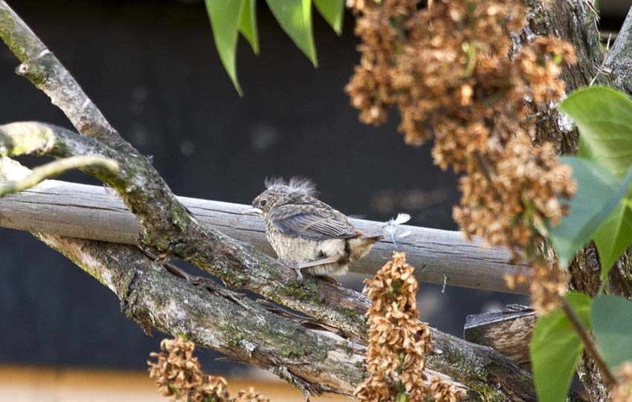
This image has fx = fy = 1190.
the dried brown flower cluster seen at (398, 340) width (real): 4.4 cm
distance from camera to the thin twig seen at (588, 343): 75.3 cm
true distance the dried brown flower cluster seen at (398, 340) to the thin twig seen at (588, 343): 15.1 cm
